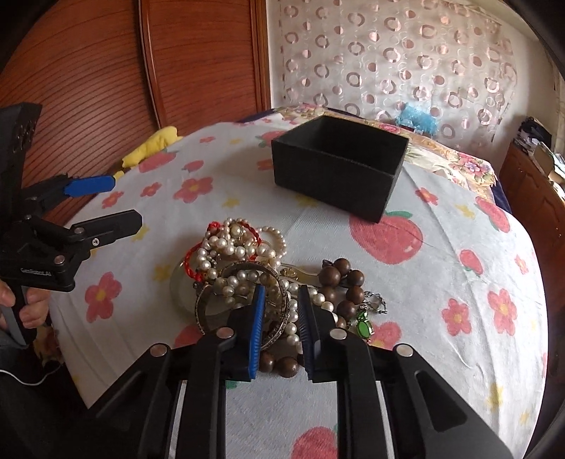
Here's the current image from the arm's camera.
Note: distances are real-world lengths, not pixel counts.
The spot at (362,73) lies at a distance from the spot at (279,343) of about 210 cm.
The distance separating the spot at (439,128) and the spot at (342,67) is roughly 102 cm.
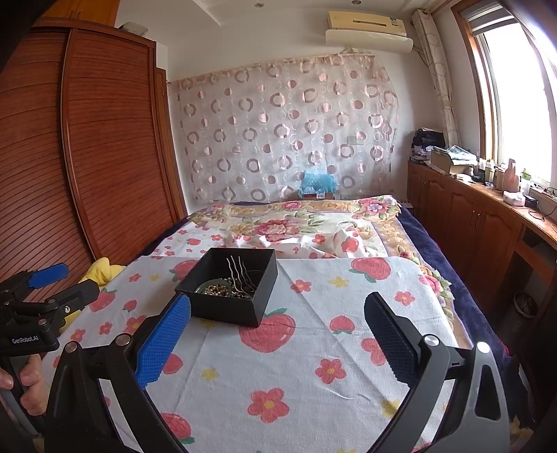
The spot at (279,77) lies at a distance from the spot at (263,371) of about 218 cm.
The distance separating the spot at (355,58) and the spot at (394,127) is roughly 78 cm.
